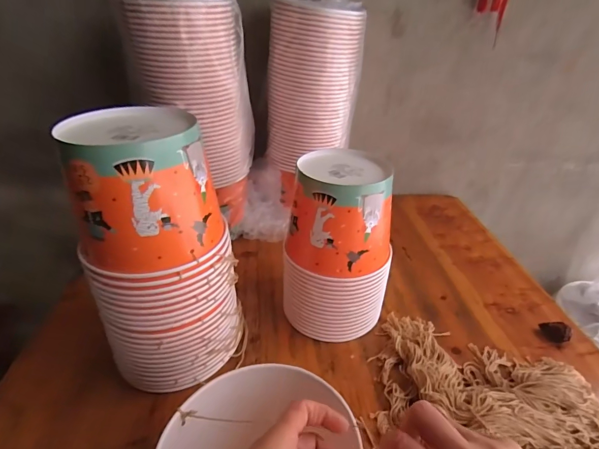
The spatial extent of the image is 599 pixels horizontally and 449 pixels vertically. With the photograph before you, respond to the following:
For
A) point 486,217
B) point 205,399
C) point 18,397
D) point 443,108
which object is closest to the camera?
point 205,399

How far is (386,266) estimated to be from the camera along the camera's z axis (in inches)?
21.55

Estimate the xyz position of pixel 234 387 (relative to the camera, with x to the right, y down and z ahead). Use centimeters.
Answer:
(-6.0, 15.4, 35.4)

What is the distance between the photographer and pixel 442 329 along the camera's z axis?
1.874 ft

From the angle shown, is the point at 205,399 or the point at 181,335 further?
the point at 181,335

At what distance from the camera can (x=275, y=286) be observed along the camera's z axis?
667 millimetres

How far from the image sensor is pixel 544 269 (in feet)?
3.865

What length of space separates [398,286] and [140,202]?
0.462m

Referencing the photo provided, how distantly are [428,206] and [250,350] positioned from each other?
0.603 metres

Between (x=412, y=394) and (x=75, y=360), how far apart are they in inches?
17.92

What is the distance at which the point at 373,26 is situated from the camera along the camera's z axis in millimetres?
779

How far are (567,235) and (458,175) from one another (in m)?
0.486

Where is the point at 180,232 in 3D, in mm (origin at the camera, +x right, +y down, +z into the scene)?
(-121, 8, 395)

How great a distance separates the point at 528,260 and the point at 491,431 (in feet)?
3.057

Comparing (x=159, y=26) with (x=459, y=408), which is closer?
(x=459, y=408)

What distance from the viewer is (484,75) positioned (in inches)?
31.92

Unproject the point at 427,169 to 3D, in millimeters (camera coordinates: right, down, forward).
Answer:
(336, -145, 933)

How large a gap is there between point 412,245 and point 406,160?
0.849 feet

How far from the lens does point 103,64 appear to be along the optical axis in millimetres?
858

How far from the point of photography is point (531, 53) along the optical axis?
784 millimetres

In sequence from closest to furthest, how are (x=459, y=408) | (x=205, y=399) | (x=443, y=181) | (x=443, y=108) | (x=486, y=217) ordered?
(x=205, y=399)
(x=459, y=408)
(x=443, y=108)
(x=443, y=181)
(x=486, y=217)

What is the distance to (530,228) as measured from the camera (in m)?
1.089
